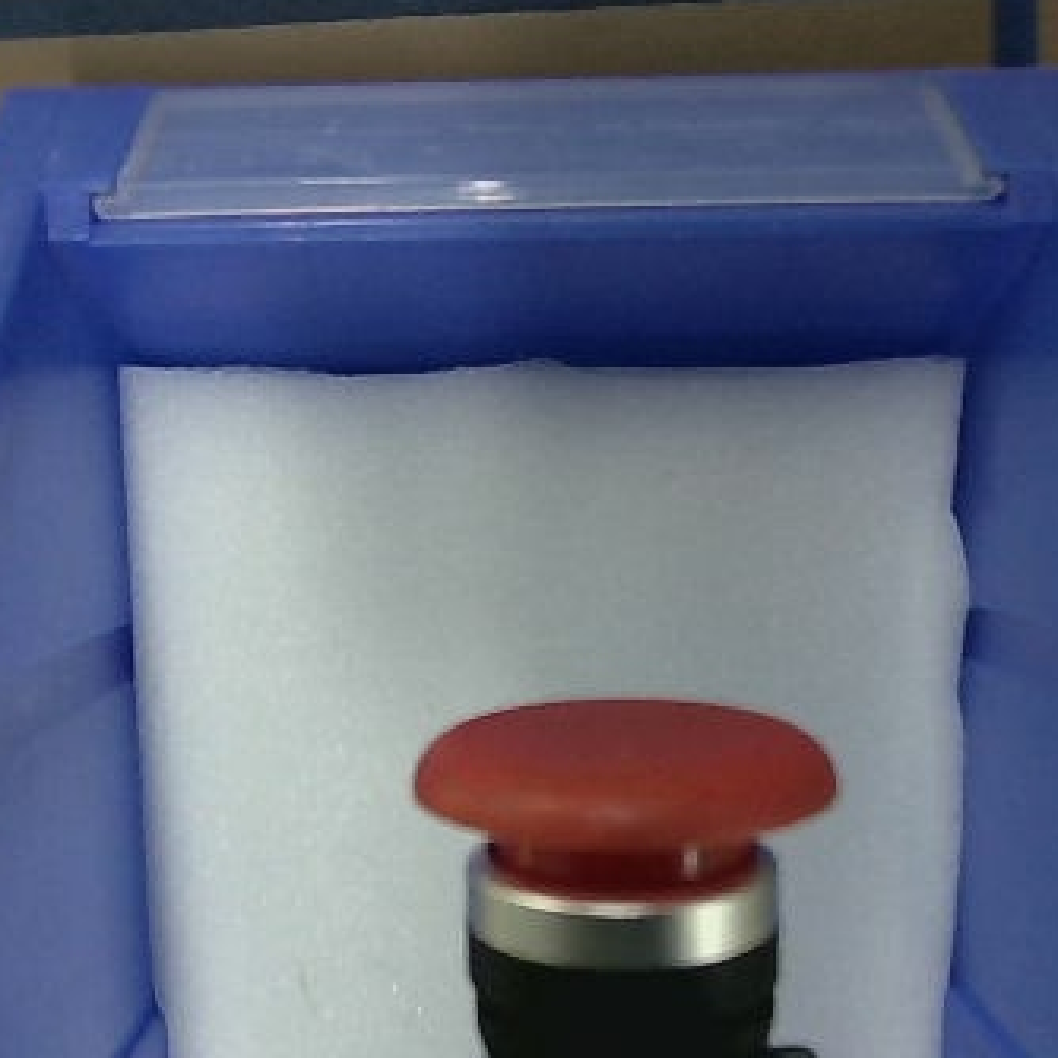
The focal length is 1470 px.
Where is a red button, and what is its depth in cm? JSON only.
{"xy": [625, 783], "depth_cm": 13.9}
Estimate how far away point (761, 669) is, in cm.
30.6
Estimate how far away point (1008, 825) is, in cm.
28.5
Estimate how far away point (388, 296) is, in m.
0.27
